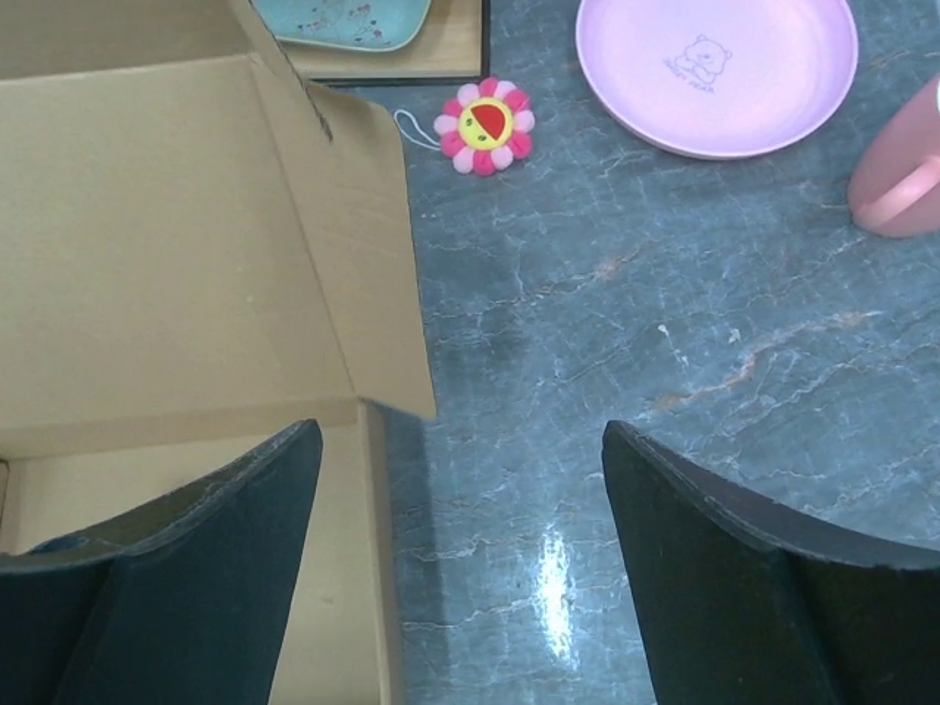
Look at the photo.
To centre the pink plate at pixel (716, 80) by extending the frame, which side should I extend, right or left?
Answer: right
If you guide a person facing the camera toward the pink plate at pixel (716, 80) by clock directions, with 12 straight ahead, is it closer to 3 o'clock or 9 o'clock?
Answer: 9 o'clock
